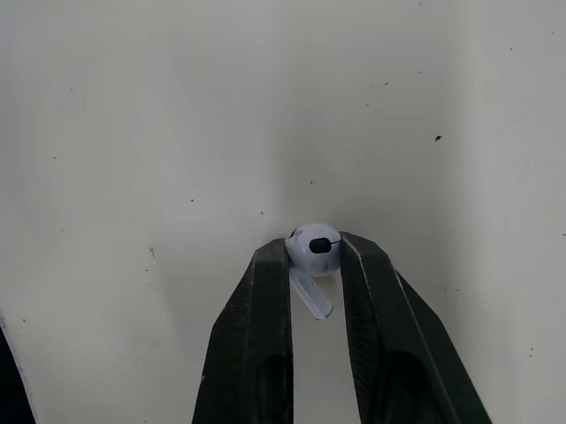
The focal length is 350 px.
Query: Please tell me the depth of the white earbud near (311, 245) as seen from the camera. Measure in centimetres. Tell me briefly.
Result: That's 9.1 cm.
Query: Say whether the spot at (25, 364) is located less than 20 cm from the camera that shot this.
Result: yes
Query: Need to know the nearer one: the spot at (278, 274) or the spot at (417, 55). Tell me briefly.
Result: The spot at (278, 274) is closer to the camera.
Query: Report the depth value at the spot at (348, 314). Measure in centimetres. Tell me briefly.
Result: 8.3 cm, roughly.
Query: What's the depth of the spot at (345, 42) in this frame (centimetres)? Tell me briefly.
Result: I'd estimate 9.4 cm.
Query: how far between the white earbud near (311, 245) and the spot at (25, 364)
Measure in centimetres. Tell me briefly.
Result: Estimated: 10.0 cm.
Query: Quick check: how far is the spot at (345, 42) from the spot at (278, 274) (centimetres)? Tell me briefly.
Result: Best guess: 6.6 cm.
